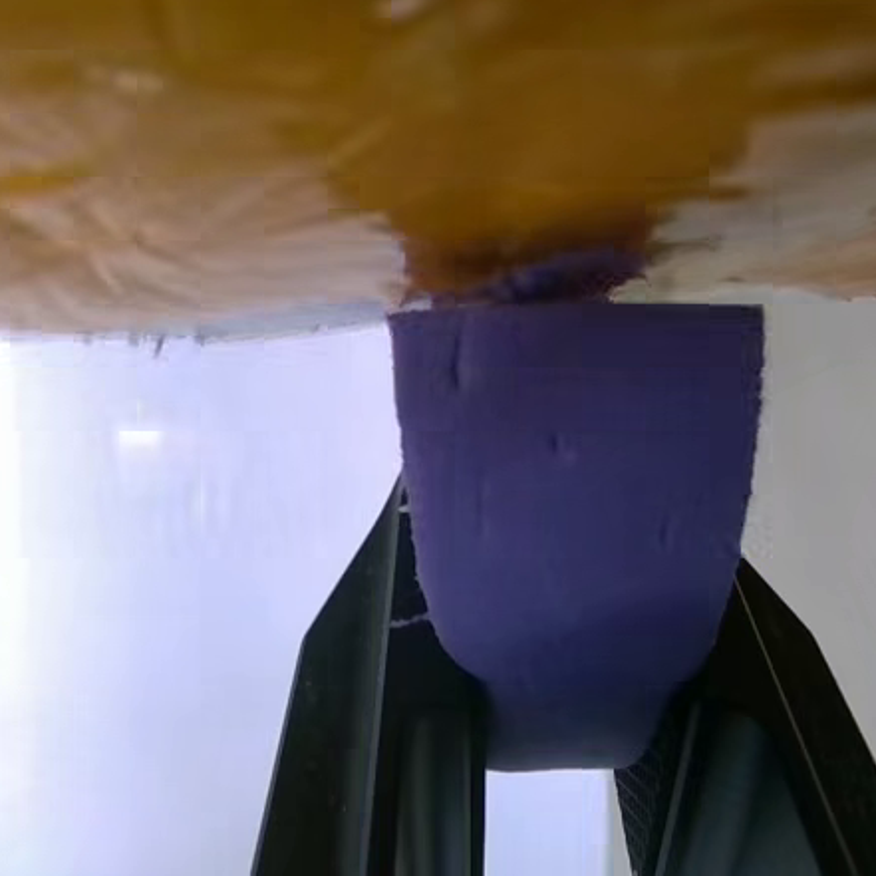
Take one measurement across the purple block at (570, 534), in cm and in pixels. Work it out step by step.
Physical size ~ 2.5 cm
Edges: (416, 540), (742, 529)
Size in pixels = sqrt((742 - 416)**2 + (540 - 529)**2) = 326 px
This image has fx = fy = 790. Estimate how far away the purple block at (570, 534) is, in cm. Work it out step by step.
Depth = focal length * physical size / size in pixels = 790 * 2.5 / 326 = 6.1 cm
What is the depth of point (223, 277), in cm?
7.7
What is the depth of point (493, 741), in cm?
6.6
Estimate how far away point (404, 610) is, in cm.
6.3
